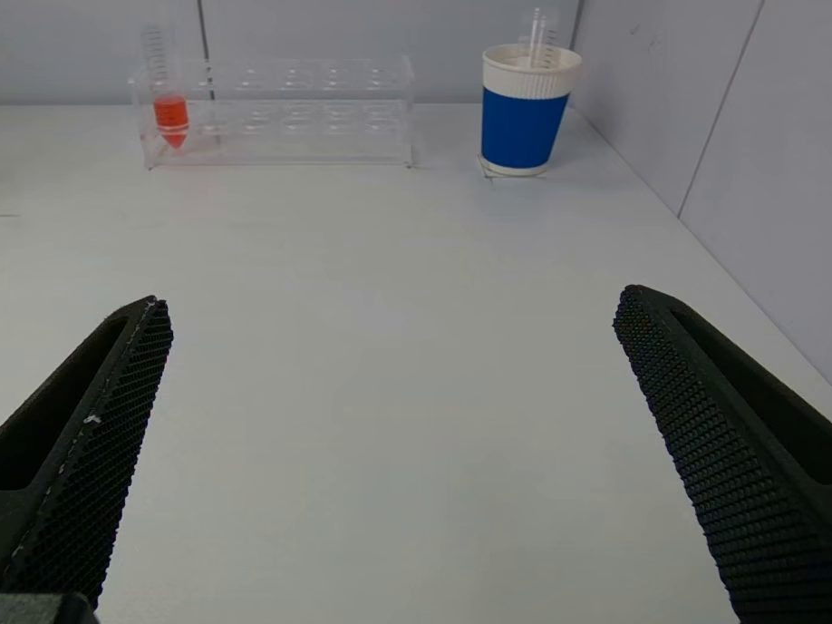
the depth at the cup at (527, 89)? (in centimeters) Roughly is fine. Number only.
45
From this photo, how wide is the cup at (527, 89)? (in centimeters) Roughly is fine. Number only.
6
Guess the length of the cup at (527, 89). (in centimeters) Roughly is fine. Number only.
9
